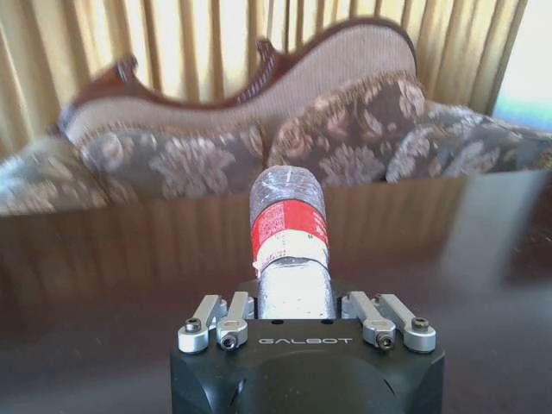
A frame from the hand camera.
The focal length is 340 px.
- Say which is nearer to the lens: the point at x=147, y=322 or the point at x=116, y=375.
[A] the point at x=116, y=375
[B] the point at x=147, y=322
- [A] the point at x=116, y=375
- Say which is nearer to the lens: the point at x=185, y=43 or the point at x=464, y=164.
[A] the point at x=185, y=43
[B] the point at x=464, y=164
- [B] the point at x=464, y=164
- Say which is nearer to the lens: the point at x=198, y=168 or the point at x=151, y=266.
[A] the point at x=151, y=266
[B] the point at x=198, y=168
- [A] the point at x=151, y=266
